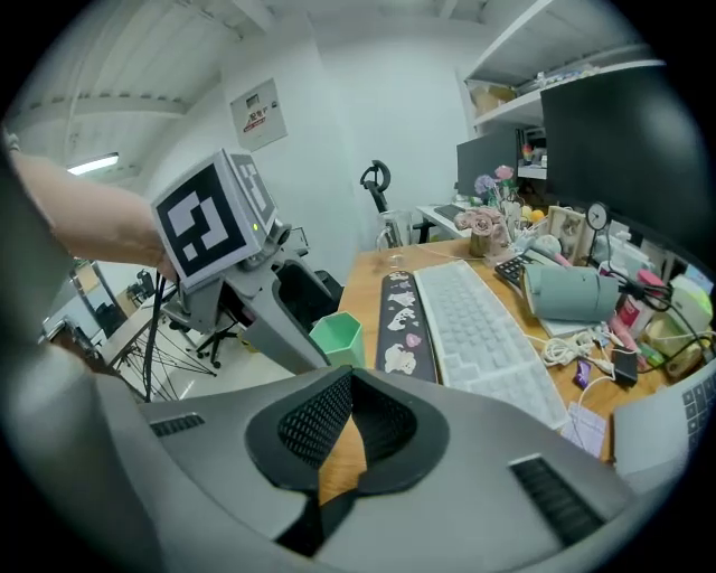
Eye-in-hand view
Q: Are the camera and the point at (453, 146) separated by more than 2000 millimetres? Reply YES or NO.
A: NO.
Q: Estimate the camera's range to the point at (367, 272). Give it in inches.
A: 20.5 inches.
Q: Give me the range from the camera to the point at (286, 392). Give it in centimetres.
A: 6.8 centimetres.
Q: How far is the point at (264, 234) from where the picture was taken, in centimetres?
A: 11.0 centimetres.
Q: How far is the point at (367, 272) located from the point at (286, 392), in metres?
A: 0.466 metres.
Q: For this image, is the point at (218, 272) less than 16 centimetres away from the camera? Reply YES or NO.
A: YES.
